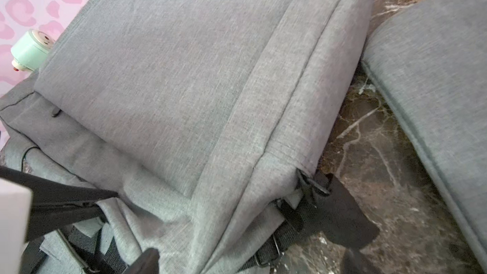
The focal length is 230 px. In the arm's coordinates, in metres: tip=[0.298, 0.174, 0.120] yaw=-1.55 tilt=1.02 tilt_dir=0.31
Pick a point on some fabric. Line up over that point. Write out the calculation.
Fabric: at (472, 62)
Spot straight below the gripper: (309, 261)
Offset right in the picture ≈ 0.134 m
Offset up in the picture ≈ 0.115 m
Picture right, in the arm's axes = (cos(yaw), sin(yaw)) = (cos(-1.55), sin(-1.55)) = (0.021, -1.000)
Picture up, in the arm's axes = (-sin(yaw), cos(yaw)) = (1.000, 0.021)
Move = offset right × picture right + offset up × picture up = 0.134 × (0.021, -1.000) + 0.115 × (1.000, 0.021) = (0.118, -0.132) m
Target = tip + move = (0.298, 0.174) + (0.118, -0.132) = (0.416, 0.042) m
Distance to move = √(0.118² + (-0.132)²) = 0.177 m
Lined up before moving (within 0.02 m)? 0.177 ≥ 0.02, so no
